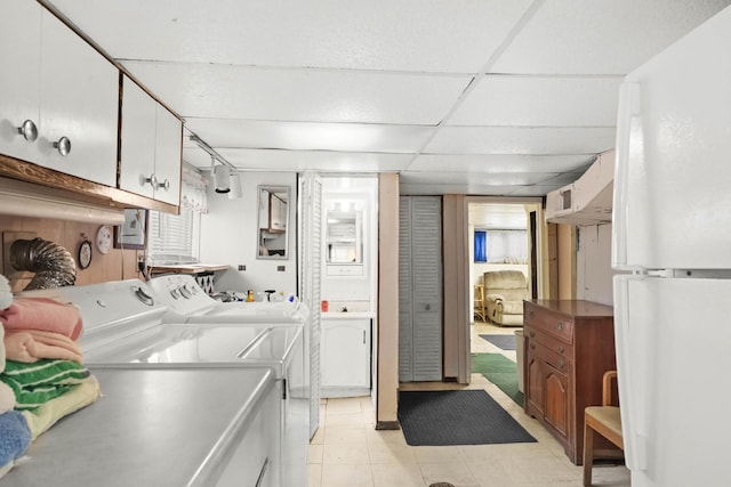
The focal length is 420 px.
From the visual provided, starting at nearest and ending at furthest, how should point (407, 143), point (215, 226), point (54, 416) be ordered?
point (54, 416), point (407, 143), point (215, 226)

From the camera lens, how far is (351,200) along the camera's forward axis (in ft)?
14.2

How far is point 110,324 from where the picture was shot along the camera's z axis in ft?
4.96

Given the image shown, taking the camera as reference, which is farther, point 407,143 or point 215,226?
point 215,226

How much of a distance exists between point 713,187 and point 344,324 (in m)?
3.27

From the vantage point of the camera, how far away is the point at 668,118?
0.97 m

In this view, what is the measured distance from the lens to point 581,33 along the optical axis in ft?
4.11

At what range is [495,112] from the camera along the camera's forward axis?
192 cm

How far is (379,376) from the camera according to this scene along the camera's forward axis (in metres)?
3.32

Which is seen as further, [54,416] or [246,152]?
[246,152]

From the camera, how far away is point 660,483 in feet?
3.41

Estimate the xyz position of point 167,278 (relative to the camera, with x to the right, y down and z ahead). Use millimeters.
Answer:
(-1017, 182, 2172)

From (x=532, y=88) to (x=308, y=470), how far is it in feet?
7.91

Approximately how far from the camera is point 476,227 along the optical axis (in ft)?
29.6

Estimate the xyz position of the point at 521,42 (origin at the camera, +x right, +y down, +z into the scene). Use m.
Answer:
(0.48, -0.62, 1.30)

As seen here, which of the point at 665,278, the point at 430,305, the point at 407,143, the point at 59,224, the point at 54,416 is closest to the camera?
the point at 54,416

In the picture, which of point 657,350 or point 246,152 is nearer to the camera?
point 657,350

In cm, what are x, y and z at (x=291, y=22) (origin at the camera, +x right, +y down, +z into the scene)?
(-21, -62, 119)

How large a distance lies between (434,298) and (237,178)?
7.90 ft

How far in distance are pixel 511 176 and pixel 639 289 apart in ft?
8.23

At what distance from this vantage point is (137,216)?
2.27 m

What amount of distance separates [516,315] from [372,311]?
4.78 m

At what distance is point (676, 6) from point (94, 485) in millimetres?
1656
